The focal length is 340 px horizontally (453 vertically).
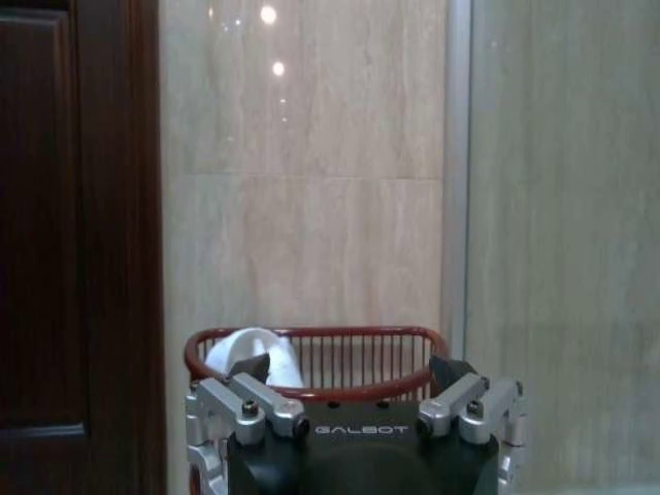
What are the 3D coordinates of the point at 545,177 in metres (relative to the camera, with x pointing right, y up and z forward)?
(0.397, 0.105, 0.626)

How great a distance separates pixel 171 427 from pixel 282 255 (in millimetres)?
295

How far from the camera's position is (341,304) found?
0.60 metres

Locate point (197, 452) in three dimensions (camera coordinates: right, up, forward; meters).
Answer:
(-0.064, -0.070, 0.154)

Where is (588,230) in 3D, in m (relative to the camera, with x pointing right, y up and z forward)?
(0.489, 0.032, 0.638)

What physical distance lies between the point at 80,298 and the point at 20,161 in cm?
22.3

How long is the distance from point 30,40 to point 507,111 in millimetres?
899

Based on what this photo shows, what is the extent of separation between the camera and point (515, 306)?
626 millimetres

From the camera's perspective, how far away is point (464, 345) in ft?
1.93

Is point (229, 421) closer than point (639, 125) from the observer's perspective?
Yes

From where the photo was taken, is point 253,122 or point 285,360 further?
point 253,122

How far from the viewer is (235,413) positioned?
0.13 m

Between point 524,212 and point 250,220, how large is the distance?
0.51 meters

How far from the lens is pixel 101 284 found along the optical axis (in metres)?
0.66

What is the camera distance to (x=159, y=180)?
1.809 ft

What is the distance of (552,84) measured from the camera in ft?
2.03

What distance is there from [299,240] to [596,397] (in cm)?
62.0

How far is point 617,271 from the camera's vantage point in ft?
2.12

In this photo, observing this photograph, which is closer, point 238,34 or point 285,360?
point 285,360

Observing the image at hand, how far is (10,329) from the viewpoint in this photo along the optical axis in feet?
2.11

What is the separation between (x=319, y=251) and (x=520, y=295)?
1.260 ft

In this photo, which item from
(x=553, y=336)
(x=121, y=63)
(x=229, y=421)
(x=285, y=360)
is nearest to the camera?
(x=229, y=421)

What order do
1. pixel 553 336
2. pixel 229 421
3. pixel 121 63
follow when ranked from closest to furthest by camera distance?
pixel 229 421, pixel 121 63, pixel 553 336
